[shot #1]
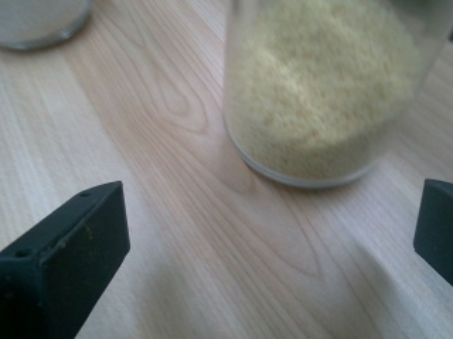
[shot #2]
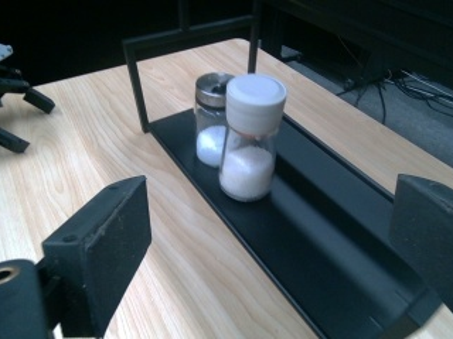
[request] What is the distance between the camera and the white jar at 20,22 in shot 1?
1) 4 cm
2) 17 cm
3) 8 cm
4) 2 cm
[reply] 2
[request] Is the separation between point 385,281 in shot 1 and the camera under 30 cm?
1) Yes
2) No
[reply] 1
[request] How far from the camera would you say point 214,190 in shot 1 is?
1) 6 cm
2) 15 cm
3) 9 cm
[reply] 2
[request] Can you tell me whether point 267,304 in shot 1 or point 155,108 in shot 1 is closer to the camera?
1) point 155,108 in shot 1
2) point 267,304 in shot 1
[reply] 2
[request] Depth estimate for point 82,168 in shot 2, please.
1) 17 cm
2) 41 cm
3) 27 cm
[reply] 2
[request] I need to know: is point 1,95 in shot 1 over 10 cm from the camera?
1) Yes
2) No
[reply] 1
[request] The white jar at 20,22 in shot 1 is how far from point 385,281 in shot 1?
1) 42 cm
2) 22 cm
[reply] 2
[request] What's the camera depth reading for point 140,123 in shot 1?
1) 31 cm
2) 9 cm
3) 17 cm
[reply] 3
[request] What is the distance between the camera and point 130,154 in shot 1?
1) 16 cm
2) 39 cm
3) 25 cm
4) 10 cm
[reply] 1
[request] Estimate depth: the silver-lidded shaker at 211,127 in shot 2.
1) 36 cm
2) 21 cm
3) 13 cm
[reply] 1
